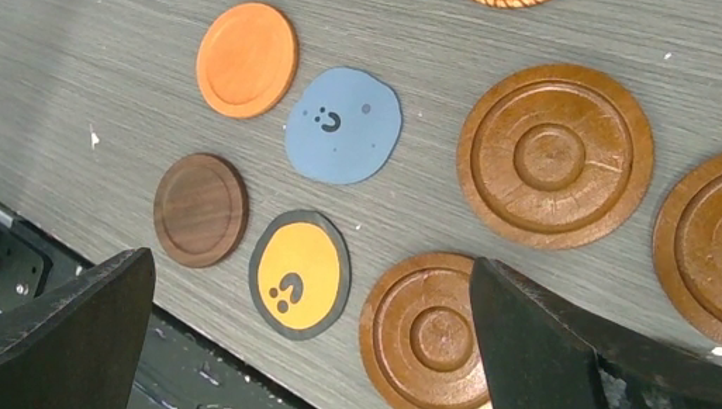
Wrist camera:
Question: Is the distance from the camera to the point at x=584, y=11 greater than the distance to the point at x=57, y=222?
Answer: no

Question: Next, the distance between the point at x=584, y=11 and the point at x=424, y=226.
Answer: approximately 16.2 centimeters

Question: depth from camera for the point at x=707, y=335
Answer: approximately 32.7 centimeters

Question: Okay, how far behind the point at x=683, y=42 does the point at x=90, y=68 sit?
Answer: approximately 18.7 centimeters

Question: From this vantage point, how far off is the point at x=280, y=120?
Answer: approximately 45.0 centimeters

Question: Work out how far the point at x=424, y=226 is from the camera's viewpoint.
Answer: approximately 40.1 centimeters

